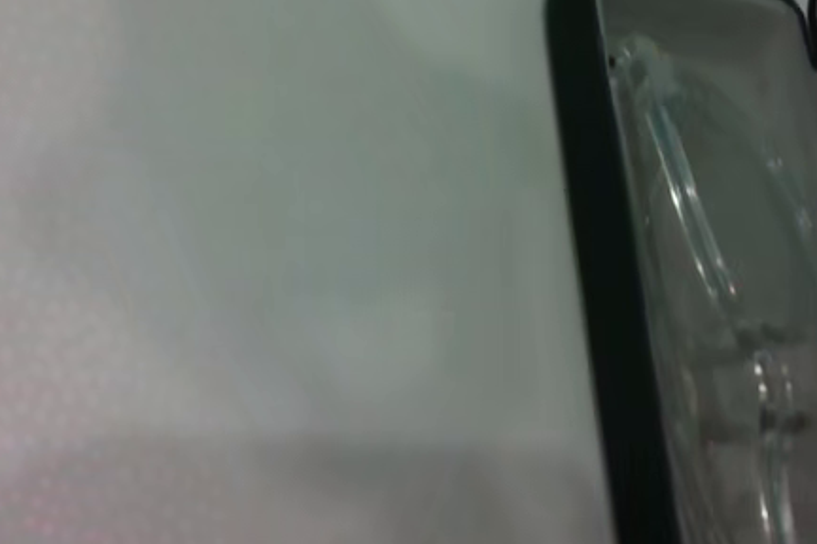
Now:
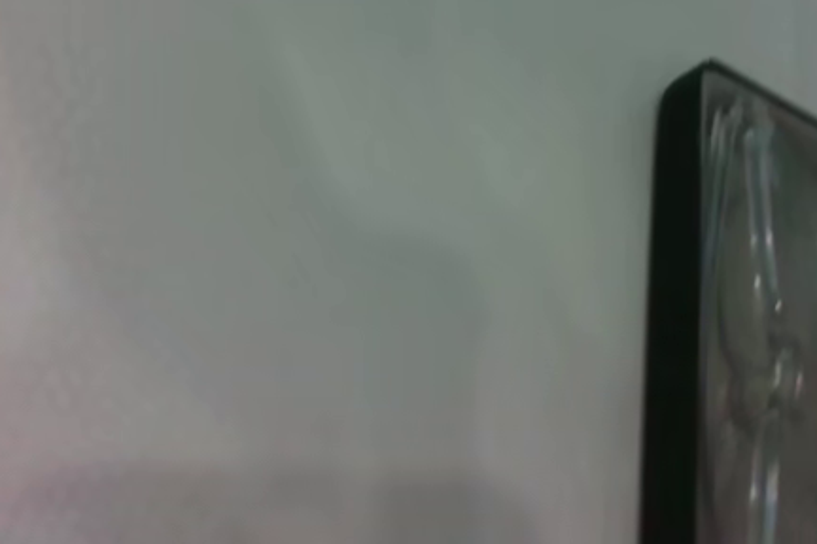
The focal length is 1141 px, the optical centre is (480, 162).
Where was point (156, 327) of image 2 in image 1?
[121, 148]
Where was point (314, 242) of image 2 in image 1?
[304, 84]
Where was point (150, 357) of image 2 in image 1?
[112, 178]
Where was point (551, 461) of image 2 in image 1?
[550, 342]
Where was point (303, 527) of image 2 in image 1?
[271, 375]
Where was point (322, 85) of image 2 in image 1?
out of view
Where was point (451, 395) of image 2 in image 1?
[444, 261]
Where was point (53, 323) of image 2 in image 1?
[7, 129]
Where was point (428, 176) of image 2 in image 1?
[435, 33]
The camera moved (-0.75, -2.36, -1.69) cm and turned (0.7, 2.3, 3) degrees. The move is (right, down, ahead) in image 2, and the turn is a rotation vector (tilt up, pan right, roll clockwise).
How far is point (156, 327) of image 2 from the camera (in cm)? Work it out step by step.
Same point in image 1: (121, 148)
Lens distortion: small
With the camera's turn undone = (121, 148) rotated by (-0.7, -2.3, -3) degrees = (70, 182)
Parallax in y = 182 − 327 = -145 px
Pixels from centre = 182 − 162 = 20 px
Depth = (focal length × move down − pixels from centre × move ahead) ÷ parallax = (1141 × (-2.36) − 20 × (-1.69)) ÷ (-145) = (-2692.76 − (-33.8)) ÷ (-145) = -2658.96 ÷ (-145) = 18.3 cm
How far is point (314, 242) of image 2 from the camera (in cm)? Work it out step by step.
Same point in image 1: (304, 84)
Lens distortion: small
With the camera's turn undone = (304, 84) rotated by (-0.7, -2.3, -3) degrees = (253, 108)
Parallax in y = 108 − 242 = -134 px
Pixels from centre = 108 − 162 = -54 px
Depth = (focal length × move down − pixels from centre × move ahead) ÷ parallax = (1141 × (-2.36) − (-54) × (-1.69)) ÷ (-134) = (-2692.76 − 91.26) ÷ (-134) = -2784.02 ÷ (-134) = 20.8 cm
